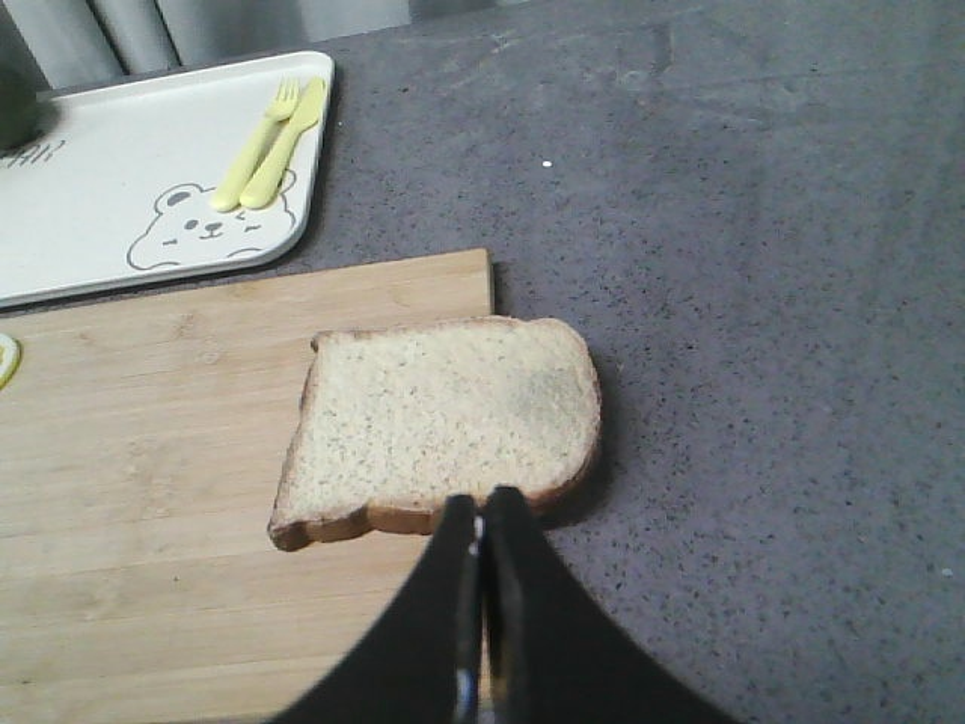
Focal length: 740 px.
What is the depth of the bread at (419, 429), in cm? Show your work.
Actual size ~ 13.5 cm
Opposite edges: (292, 442), (599, 413)
Size in pixels = sqrt((599 - 292)**2 + (442 - 413)**2) = 308 px
Depth = focal length * actual size / size in pixels = 740 * 13.5 / 308 = 32.4 cm
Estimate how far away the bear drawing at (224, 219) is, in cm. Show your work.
Actual size ~ 10.5 cm
Opposite edges: (144, 229), (290, 212)
Size in pixels = sqrt((290 - 144)**2 + (229 - 212)**2) = 147 px
Depth = focal length * actual size / size in pixels = 740 * 10.5 / 147 = 52.9 cm
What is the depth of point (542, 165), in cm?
49.7
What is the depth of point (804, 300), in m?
0.376
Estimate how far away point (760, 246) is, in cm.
40.7
